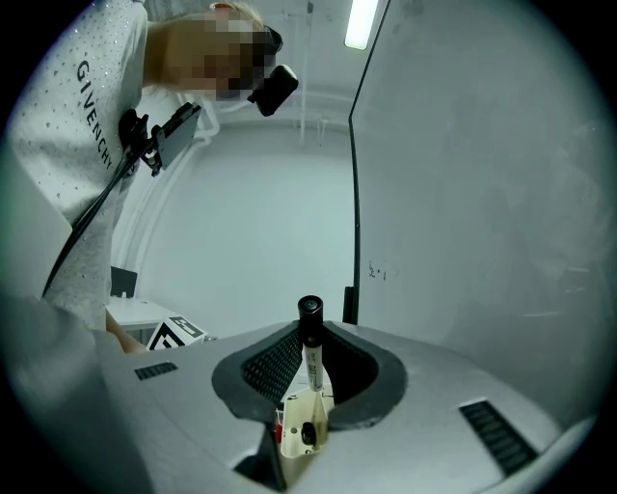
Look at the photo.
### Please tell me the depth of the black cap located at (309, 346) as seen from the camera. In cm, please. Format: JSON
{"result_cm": 10.1}

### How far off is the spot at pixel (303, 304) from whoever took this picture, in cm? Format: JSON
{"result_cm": 10.2}

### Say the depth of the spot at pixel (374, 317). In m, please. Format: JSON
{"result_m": 0.177}

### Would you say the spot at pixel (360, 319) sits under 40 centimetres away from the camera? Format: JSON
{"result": true}

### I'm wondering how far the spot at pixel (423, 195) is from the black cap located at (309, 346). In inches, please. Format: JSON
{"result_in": 6.7}

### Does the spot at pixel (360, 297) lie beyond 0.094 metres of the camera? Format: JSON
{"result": true}

